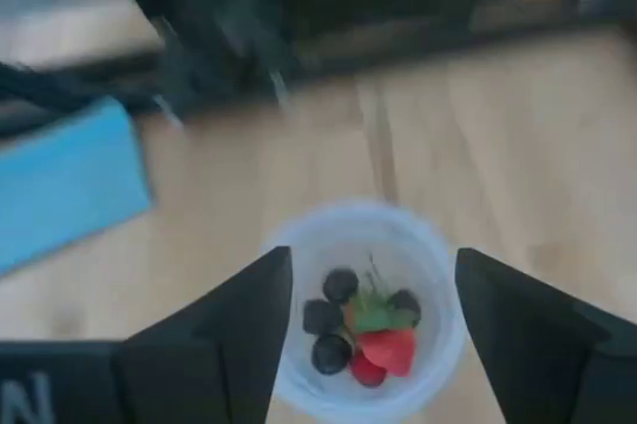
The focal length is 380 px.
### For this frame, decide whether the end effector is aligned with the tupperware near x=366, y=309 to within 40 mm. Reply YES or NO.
NO

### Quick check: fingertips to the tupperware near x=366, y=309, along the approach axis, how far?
Around 108 mm

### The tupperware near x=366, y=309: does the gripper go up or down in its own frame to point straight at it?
Down

